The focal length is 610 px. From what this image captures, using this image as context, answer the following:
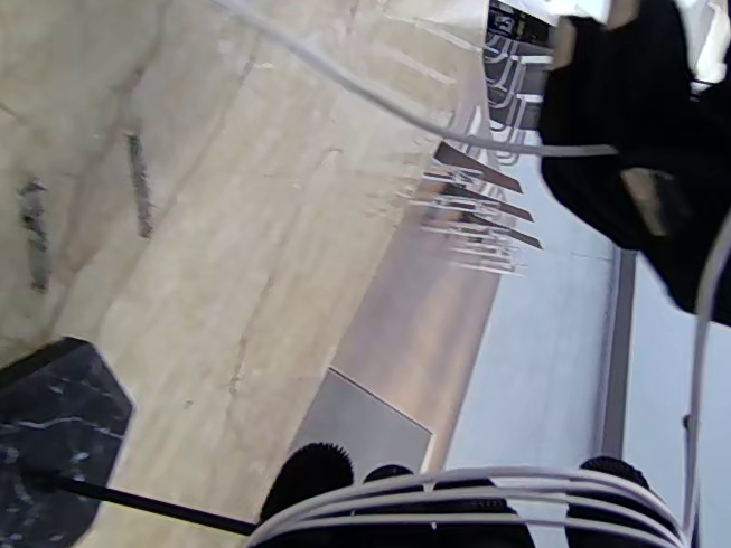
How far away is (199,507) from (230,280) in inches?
5.86

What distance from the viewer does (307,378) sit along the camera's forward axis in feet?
1.800

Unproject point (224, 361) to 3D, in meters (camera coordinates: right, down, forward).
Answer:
(-0.082, 0.053, 0.393)

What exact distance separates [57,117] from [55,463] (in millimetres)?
123

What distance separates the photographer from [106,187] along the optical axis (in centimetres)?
25.9

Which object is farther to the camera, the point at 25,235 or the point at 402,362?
the point at 402,362

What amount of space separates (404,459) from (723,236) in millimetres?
519

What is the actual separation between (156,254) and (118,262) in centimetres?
2.4

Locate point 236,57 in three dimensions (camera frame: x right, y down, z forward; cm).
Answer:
(-6.2, -10.8, 32.3)

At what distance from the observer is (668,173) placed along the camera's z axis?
113 millimetres

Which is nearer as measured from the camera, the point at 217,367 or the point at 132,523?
the point at 132,523

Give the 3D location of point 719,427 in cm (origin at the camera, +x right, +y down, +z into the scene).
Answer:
(39.4, 17.3, 62.3)

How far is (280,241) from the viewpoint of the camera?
16.90 inches

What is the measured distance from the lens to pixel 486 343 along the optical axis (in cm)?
69.8

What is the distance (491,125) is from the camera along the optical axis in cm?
111.6

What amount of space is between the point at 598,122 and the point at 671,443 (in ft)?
1.932

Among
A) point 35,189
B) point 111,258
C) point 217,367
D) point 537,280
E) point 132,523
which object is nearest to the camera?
point 35,189

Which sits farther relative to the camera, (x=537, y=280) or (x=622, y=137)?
(x=537, y=280)

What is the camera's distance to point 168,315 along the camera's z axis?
12.67 inches

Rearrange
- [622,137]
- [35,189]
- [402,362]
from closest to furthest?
[622,137] < [35,189] < [402,362]

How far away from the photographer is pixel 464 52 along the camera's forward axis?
0.872 meters

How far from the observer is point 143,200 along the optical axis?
0.927 ft

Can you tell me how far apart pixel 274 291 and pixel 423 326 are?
30.8 cm
